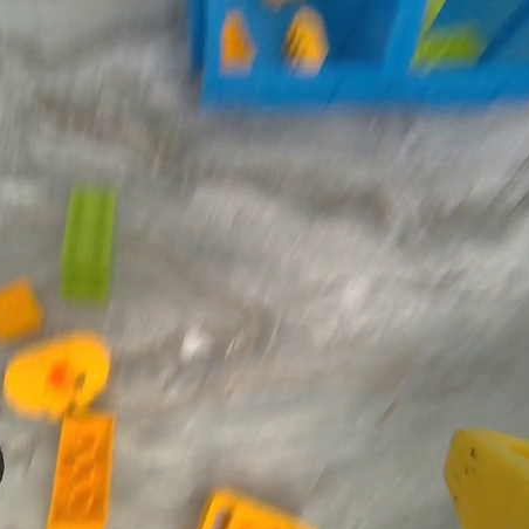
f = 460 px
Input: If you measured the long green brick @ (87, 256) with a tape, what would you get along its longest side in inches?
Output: 3.1
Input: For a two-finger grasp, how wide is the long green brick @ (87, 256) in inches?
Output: 1.3
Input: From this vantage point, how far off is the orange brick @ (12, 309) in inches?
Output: 12.1
